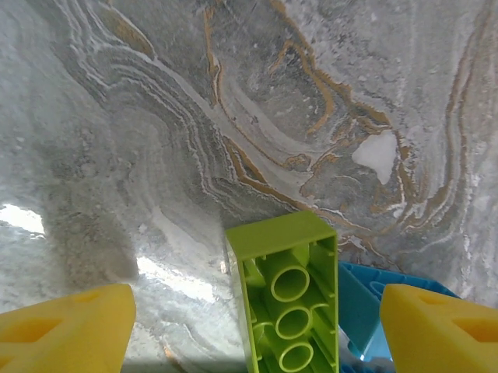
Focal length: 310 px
Q1. In the camera image, which side of the blue brick at [359, 305] is the hand on: right or left?
[A] left
[B] right
A1. [A]

Q2. the spot where the upside-down lime brick at [288, 295] is: what camera-relative move (left/right, up/down, forward/back) gets the blue brick at [359, 305] there?
[A] right by 0.027 m, up by 0.008 m, back by 0.011 m
[B] left by 0.027 m, up by 0.008 m, back by 0.011 m
A2. [B]

